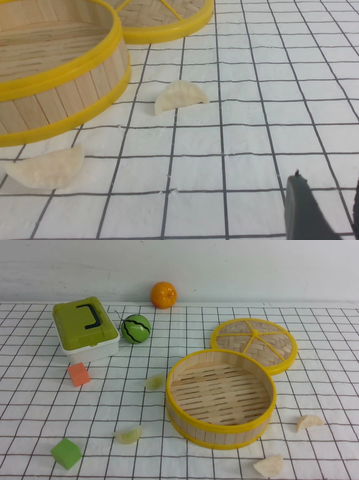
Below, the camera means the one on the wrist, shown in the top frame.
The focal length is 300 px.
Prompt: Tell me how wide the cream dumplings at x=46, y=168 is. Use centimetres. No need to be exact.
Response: 3 cm.

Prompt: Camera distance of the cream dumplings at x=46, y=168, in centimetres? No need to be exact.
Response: 25 cm.

